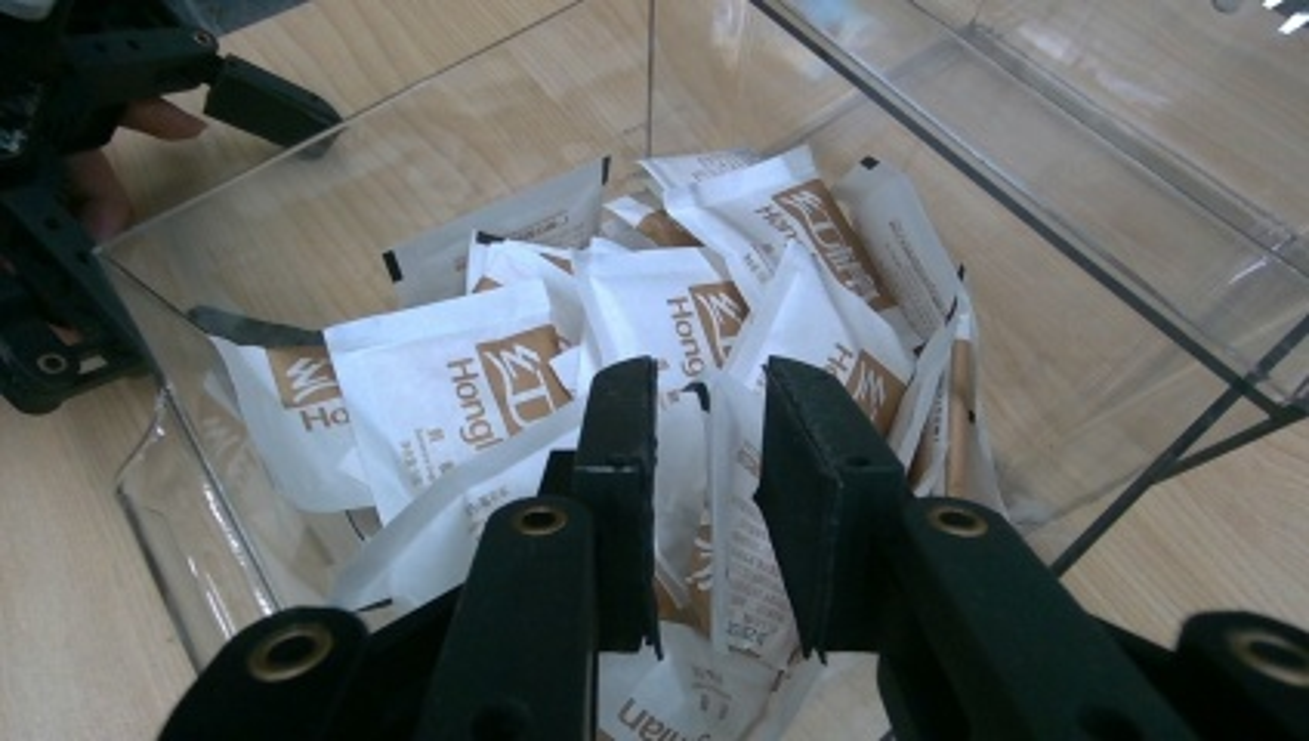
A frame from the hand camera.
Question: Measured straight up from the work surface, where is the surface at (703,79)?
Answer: It's 2.9 inches up.

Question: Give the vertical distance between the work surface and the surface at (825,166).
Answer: It's 2.1 inches up.

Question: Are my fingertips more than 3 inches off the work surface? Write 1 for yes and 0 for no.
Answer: 1.

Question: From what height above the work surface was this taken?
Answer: The camera is at 7.8 inches.

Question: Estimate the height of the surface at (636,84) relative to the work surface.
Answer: It's 2.6 inches up.

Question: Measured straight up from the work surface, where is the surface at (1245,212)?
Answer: It's 0.0 inches up.

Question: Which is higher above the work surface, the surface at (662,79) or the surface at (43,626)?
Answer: It's the surface at (662,79).

